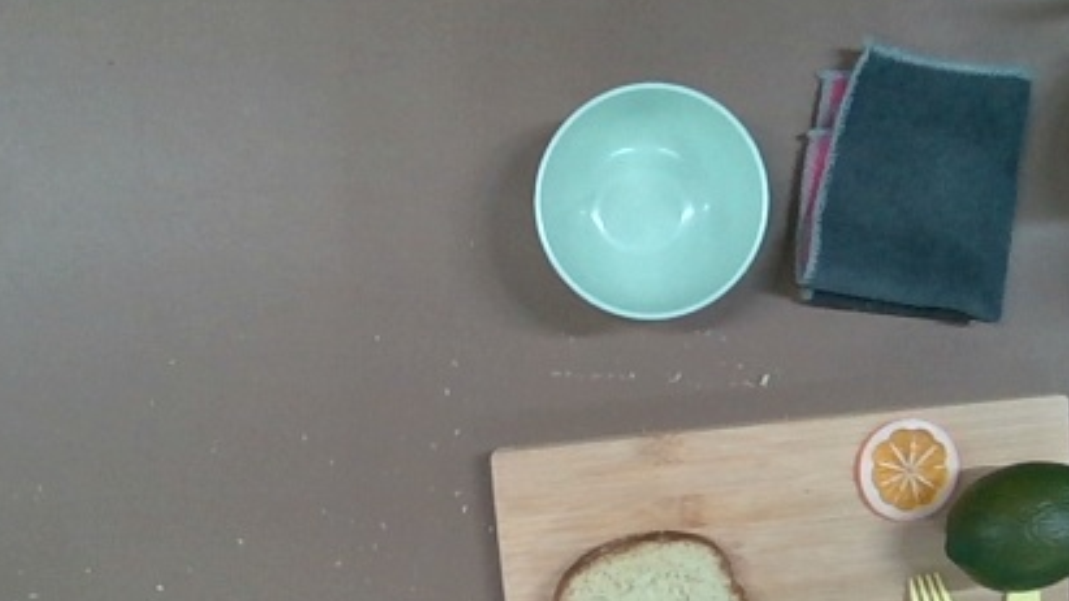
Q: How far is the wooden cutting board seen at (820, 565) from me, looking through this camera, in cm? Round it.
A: around 57cm
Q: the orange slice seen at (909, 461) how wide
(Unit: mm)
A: around 57mm
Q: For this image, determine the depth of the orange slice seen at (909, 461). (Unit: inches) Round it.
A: around 22in
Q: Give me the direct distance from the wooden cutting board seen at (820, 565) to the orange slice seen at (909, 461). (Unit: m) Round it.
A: around 0.08m
